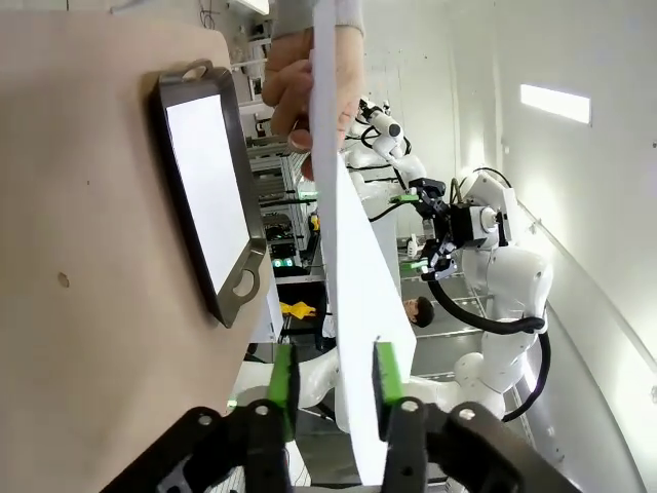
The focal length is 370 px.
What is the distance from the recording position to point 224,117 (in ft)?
2.124

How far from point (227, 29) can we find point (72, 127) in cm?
355.6

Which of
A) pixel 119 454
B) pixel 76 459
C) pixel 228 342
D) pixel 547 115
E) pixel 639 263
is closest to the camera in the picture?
pixel 76 459

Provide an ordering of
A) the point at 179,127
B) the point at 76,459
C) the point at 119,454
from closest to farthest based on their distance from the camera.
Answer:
the point at 76,459
the point at 119,454
the point at 179,127

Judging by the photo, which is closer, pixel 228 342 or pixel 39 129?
pixel 39 129

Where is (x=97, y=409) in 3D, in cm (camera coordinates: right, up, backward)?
(-21.5, -15.1, -27.6)

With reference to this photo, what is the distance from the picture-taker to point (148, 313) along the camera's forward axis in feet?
1.278

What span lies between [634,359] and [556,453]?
1.447m

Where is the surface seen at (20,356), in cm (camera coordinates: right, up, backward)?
(-23.0, -8.2, -20.0)

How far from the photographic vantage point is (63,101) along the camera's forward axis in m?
0.258

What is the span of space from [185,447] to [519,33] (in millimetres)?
3939

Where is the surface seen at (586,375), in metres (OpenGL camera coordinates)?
(2.090, -1.024, -2.329)

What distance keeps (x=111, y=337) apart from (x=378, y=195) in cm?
205.8

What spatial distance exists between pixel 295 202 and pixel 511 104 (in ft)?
8.840

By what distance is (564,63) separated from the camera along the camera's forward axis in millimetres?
2268

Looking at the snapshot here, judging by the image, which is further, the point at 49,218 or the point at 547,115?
the point at 547,115

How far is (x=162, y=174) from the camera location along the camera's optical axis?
1.460ft

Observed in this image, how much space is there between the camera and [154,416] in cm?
36.7

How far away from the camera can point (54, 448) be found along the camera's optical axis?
210 mm

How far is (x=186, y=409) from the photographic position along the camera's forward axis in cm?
44.1

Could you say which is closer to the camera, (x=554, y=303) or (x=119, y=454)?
(x=119, y=454)

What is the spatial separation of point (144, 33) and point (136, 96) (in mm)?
96

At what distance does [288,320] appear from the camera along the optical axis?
2735 millimetres
